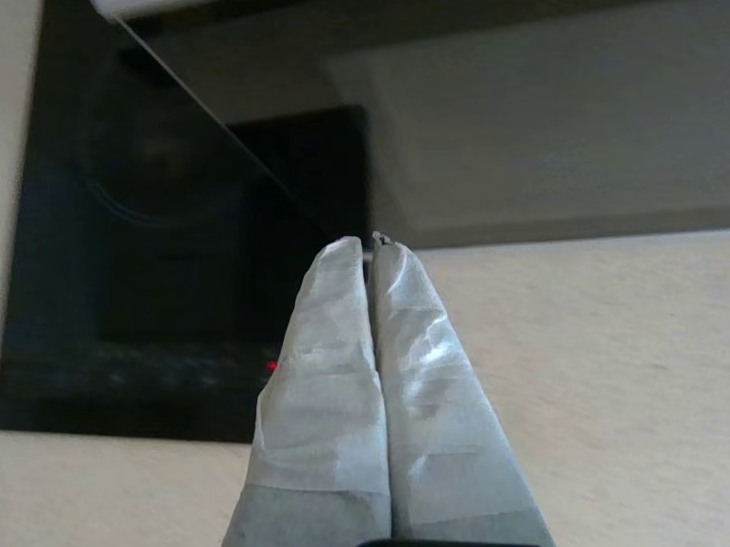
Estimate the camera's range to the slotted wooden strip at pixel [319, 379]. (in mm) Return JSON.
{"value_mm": null}
Estimate how far from the lens the point at [551, 307] is. (in mm) Return JSON.
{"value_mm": 334}
